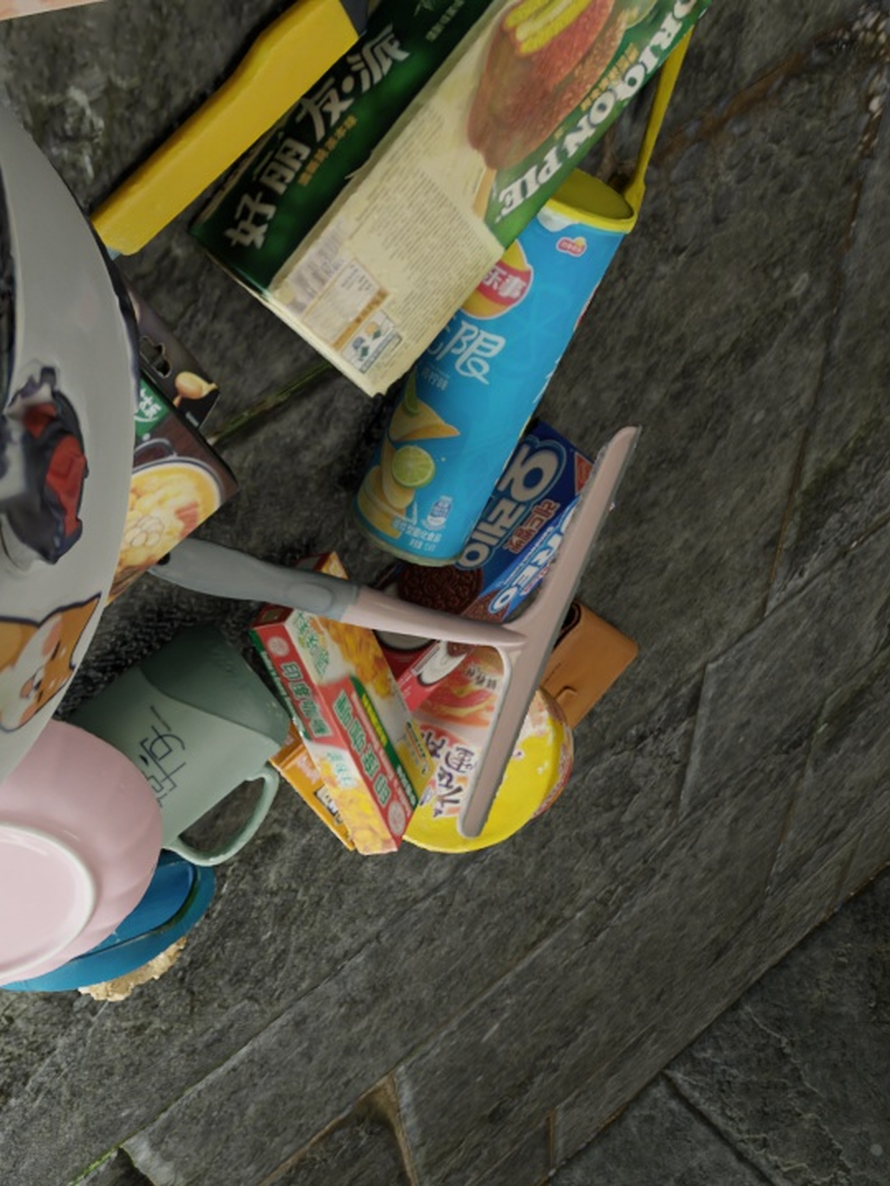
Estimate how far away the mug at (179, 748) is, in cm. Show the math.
Edges: (124, 670), (249, 841)
Actual size across the line of sight ≈ 11.1 cm
Size in pixels = √((249 - 124)² + (841 - 670)²) = 212 px
Focal length ≈ 1510 px
Distance from the camera = focal length · actual size / size in pixels = 1510 · 11.1 / 212 = 79.1 cm
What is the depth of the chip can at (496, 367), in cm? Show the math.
Edges: (586, 172), (389, 554)
Actual size across the line of sight ≈ 22.3 cm
Size in pixels = √((586 - 389)² + (554 - 172)²) = 430 px
Distance from the camera = focal length · actual size / size in pixels = 1510 · 22.3 / 430 = 78.3 cm
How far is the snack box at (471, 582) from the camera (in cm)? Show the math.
Edges: (585, 456), (389, 663)
Actual size across the line of sight ≈ 17.6 cm
Size in pixels = √((585 - 389)² + (663 - 456)²) = 285 px
Distance from the camera = focal length · actual size / size in pixels = 1510 · 17.6 / 285 = 93.2 cm
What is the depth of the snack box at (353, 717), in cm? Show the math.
Edges: (283, 610), (391, 852)
Actual size across the line of sight ≈ 14.9 cm
Size in pixels = √((391 - 283)² + (852 - 610)²) = 265 px
Distance from the camera = focal length · actual size / size in pixels = 1510 · 14.9 / 265 = 84.9 cm
